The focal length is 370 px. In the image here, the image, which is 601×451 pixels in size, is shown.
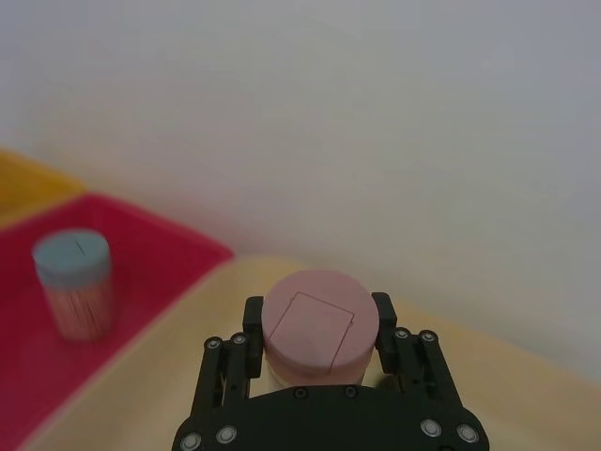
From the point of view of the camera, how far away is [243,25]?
0.31 meters

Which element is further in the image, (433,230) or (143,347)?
(433,230)

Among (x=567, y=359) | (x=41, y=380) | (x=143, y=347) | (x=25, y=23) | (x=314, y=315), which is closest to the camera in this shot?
(x=314, y=315)

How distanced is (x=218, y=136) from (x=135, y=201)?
0.518ft

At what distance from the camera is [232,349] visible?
143 mm

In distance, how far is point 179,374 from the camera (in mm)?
284

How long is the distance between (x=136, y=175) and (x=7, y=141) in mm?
229

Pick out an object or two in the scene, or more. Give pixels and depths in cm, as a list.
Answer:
- pink-lidded jar (315,324): 14.8 cm

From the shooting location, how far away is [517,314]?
322 mm

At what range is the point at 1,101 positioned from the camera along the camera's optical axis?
0.47m

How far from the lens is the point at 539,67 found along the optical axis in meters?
0.24

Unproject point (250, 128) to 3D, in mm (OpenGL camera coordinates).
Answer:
(-47, 91, -348)

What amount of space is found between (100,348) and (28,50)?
1.156ft

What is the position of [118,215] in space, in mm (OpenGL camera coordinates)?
(-179, 9, -364)

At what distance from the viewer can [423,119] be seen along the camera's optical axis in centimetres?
28.6

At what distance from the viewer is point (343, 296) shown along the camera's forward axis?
156 millimetres

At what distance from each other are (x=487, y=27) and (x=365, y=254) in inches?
8.08

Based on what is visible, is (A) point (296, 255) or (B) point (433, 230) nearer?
(B) point (433, 230)
